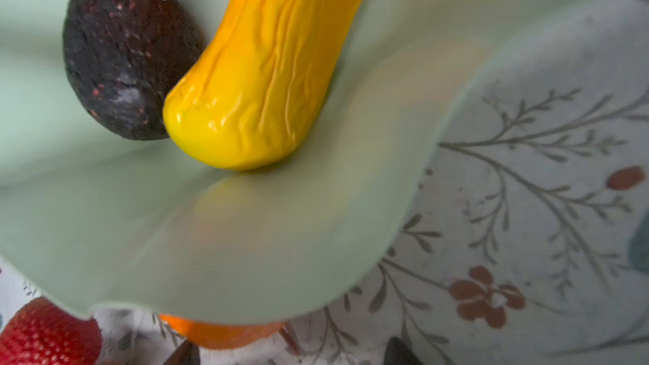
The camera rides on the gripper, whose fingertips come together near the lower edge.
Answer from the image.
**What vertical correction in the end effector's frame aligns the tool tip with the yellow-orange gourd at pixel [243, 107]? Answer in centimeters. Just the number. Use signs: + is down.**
-7.2

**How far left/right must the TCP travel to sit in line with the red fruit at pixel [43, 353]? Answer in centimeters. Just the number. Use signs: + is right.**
-9.5

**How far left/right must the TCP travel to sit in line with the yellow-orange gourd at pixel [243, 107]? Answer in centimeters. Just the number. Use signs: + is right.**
-1.4

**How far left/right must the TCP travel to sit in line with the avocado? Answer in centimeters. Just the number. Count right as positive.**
-5.4

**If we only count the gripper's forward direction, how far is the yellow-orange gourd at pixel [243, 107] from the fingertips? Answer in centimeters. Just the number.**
2.5

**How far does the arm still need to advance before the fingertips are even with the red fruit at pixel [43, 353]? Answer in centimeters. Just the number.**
0.9

